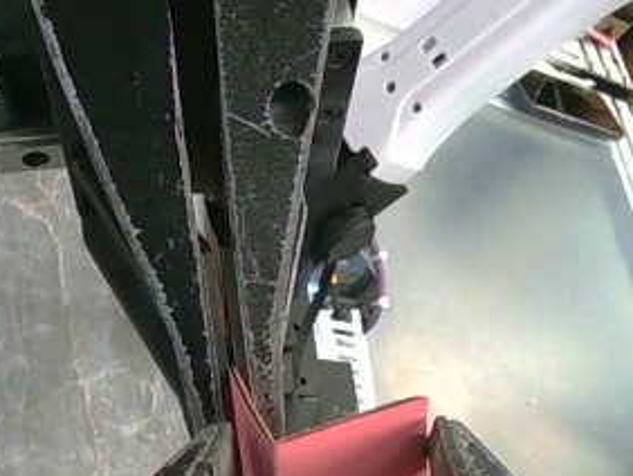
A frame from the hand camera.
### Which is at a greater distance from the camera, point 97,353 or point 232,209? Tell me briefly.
My answer is point 97,353.

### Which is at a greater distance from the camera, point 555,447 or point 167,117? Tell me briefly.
My answer is point 555,447.

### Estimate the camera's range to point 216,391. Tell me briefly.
Approximately 6.4 inches.

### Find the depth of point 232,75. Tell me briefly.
About 5.7 inches.

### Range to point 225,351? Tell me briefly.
Looks like 6.4 inches.

